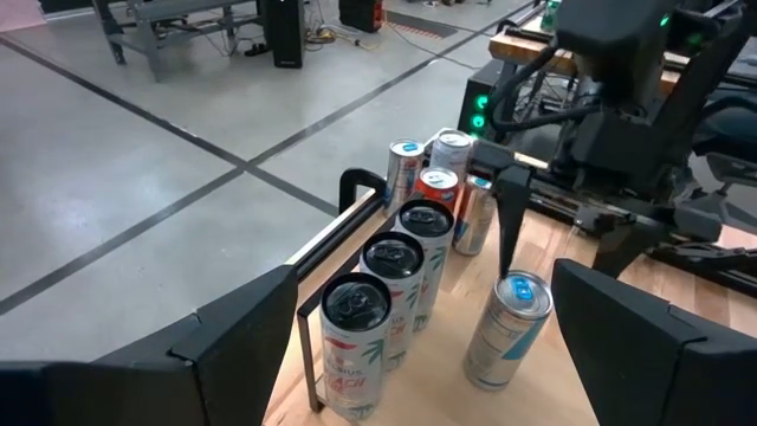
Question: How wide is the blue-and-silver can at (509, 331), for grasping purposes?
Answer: It measures about 4.9 cm.

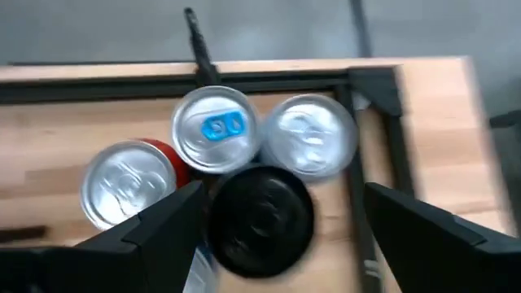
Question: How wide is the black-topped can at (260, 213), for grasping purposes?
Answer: It measures about 5.3 cm.

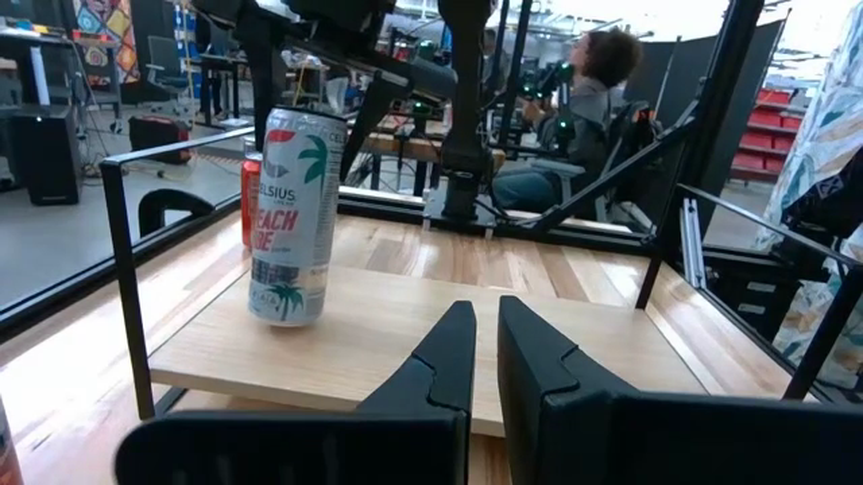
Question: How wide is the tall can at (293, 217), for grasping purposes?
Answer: It measures about 5.5 cm.

